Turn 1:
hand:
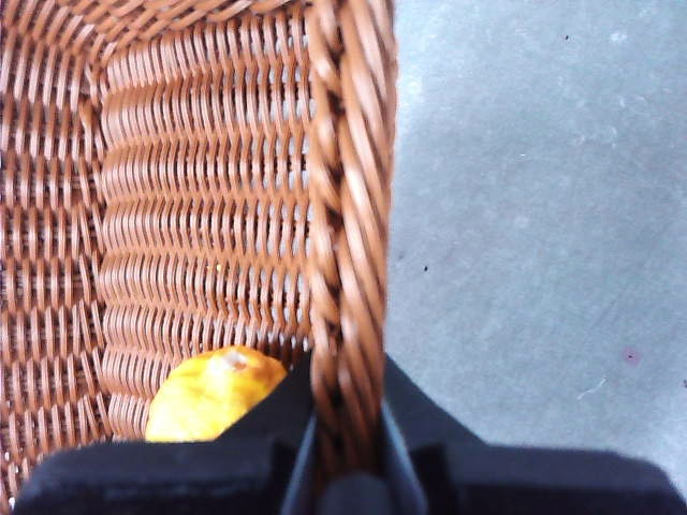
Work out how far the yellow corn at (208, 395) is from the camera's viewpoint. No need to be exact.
6 in
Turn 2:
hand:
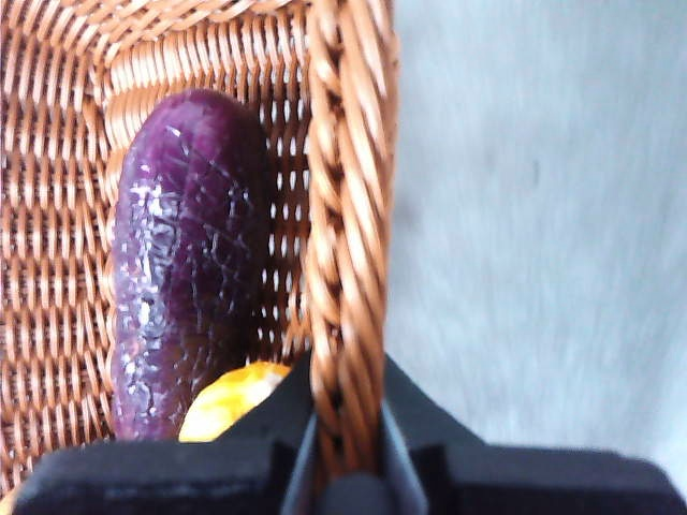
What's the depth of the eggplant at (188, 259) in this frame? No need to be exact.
6 in
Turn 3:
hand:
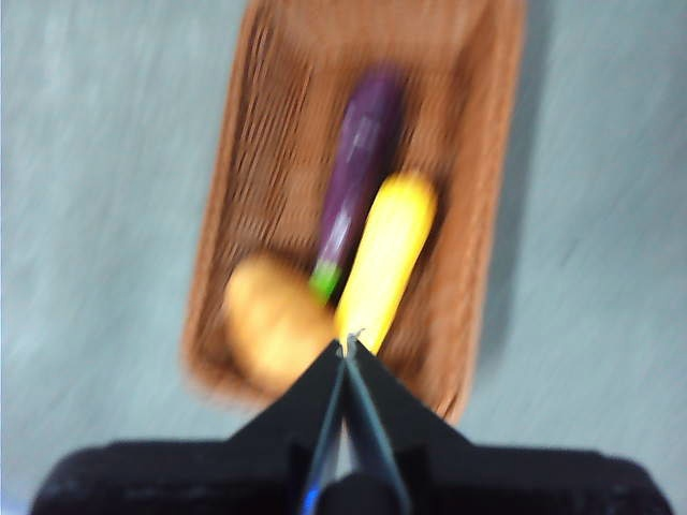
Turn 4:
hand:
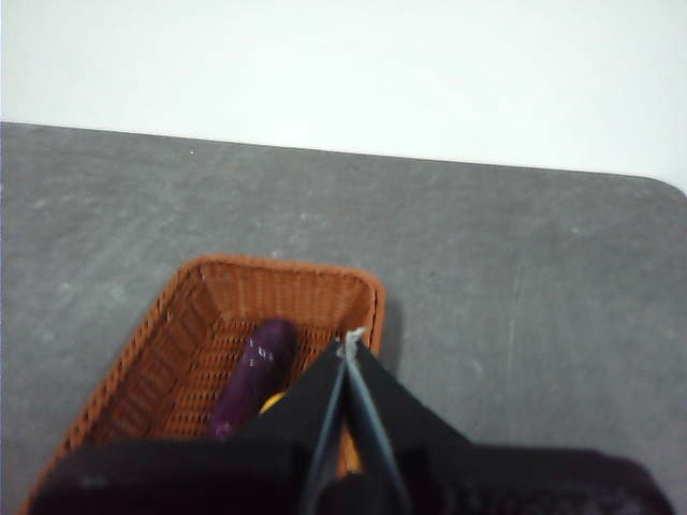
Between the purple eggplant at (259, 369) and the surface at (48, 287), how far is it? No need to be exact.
11 in
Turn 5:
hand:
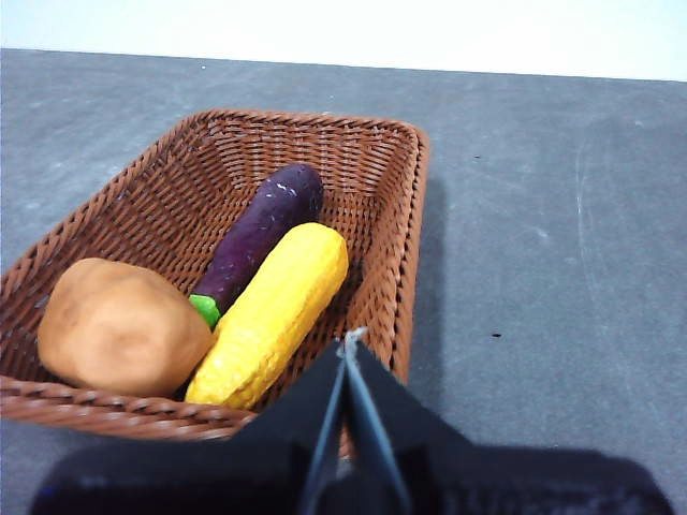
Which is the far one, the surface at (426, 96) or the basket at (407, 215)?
the surface at (426, 96)
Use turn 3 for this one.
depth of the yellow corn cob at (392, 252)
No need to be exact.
12 in
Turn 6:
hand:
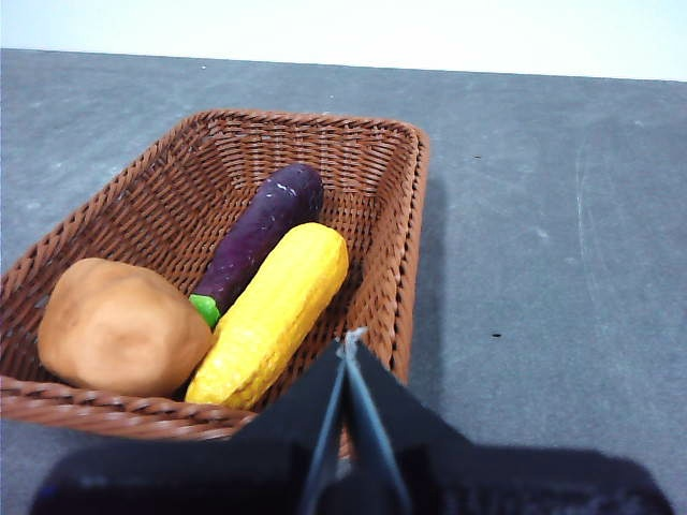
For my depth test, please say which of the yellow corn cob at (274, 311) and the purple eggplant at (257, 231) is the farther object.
the purple eggplant
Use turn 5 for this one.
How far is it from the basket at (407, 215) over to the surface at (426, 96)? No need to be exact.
15 in
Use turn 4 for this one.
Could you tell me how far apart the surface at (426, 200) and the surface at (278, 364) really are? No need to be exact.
14 in
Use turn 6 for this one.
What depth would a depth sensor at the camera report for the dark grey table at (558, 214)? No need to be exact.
16 in
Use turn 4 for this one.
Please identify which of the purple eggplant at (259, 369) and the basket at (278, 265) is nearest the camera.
the purple eggplant
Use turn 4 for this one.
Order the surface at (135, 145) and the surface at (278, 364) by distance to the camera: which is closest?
the surface at (278, 364)
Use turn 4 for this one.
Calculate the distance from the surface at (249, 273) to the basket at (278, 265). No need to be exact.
1 in
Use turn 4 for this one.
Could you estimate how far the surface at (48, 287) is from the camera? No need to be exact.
20 in
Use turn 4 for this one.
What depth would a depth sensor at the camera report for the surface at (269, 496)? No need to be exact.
2 in
